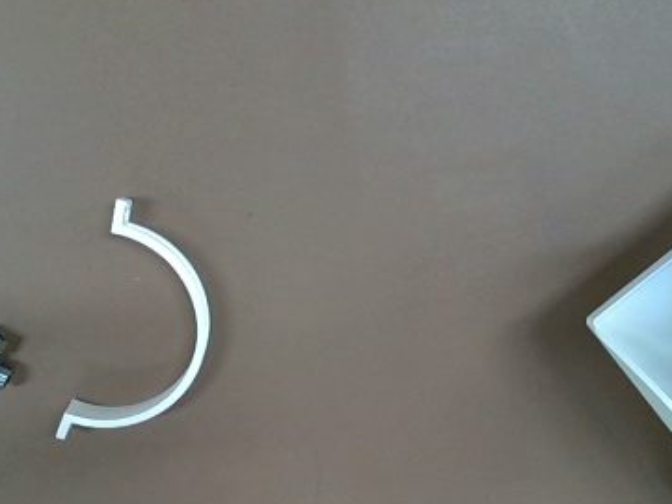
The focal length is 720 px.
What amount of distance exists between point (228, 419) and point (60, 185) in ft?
0.737

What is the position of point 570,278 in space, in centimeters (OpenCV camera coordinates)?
(17.9, 2.1, 57.4)

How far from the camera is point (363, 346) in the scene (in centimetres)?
56.8

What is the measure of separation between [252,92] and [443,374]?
0.864 ft

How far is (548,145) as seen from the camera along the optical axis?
1.832 ft

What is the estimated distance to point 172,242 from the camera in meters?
0.545

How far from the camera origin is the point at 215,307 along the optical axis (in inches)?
21.83

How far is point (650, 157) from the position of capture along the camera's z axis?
0.566 meters

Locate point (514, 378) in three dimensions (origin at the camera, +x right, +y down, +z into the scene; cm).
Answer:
(14.0, 10.1, 58.1)

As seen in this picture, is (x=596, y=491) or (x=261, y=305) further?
(x=596, y=491)

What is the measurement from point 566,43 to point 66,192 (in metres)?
0.385

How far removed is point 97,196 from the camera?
21.10 inches

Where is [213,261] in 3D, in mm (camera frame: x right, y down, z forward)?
(-95, 7, 549)

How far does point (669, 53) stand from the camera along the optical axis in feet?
1.823

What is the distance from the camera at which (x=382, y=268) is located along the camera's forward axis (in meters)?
0.561

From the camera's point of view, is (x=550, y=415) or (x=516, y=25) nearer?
(x=516, y=25)

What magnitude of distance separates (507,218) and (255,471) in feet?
0.922

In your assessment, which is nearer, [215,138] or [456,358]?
[215,138]

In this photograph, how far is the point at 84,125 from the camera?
52.8 centimetres

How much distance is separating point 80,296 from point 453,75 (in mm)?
326

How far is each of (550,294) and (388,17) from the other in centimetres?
24.2
